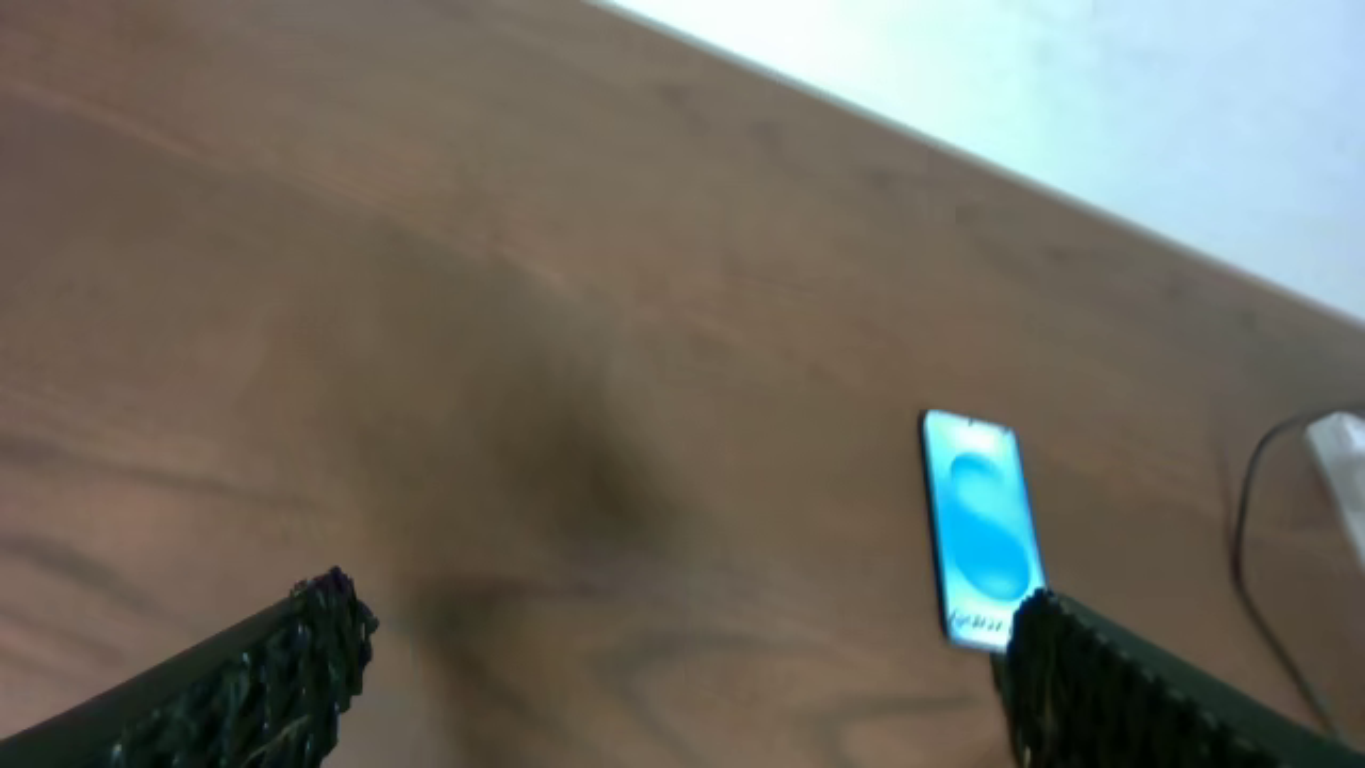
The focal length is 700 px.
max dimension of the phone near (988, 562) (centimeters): 15.8
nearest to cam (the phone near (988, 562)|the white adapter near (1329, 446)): phone
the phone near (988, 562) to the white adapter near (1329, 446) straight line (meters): 0.415
